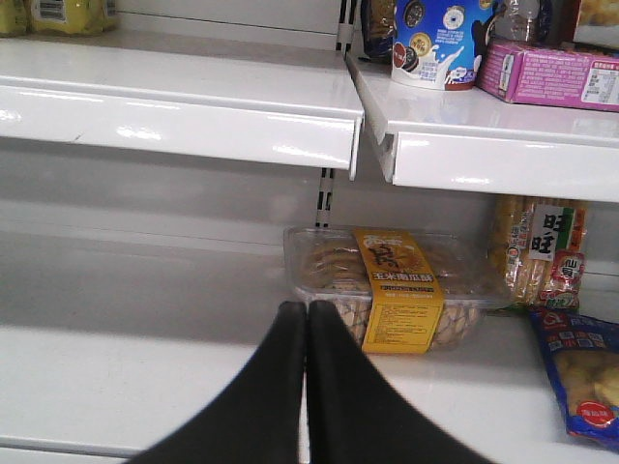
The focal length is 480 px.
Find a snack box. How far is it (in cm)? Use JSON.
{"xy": [520, 72], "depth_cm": 32.8}
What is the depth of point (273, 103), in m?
0.28
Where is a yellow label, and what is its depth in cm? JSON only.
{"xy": [407, 294], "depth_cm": 48.5}
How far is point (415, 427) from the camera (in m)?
0.07
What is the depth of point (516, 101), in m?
0.34
